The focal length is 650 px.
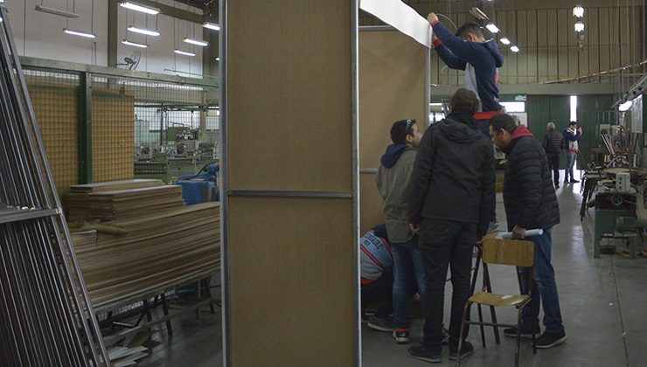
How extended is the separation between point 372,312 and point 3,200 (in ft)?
10.7

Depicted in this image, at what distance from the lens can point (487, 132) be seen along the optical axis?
548 cm

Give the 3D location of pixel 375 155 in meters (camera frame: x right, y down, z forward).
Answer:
(0.46, -0.25, 5.77)

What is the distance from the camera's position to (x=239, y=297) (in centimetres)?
360

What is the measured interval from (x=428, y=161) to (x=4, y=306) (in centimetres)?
260

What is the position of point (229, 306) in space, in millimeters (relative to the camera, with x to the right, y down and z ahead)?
(-525, 686, 3605)

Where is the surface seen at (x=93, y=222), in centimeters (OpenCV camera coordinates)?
(-156, 26, 439)

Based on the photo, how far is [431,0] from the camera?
2633cm

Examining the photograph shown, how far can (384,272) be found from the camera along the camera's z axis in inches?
203

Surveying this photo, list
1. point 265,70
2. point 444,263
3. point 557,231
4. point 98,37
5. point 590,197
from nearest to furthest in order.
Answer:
point 265,70 < point 444,263 < point 557,231 < point 590,197 < point 98,37

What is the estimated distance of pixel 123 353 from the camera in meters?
4.31

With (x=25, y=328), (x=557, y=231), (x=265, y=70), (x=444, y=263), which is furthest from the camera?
(x=557, y=231)

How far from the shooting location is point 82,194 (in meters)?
4.45

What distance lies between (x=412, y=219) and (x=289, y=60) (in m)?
1.48

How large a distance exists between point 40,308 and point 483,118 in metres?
3.90

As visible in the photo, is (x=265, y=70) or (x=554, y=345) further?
(x=554, y=345)

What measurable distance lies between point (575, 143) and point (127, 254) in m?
15.4

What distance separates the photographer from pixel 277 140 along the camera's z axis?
3.46m

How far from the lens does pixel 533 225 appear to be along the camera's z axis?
15.2ft

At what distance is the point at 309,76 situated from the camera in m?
3.37

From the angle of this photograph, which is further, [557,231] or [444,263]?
[557,231]

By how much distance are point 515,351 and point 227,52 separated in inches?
110
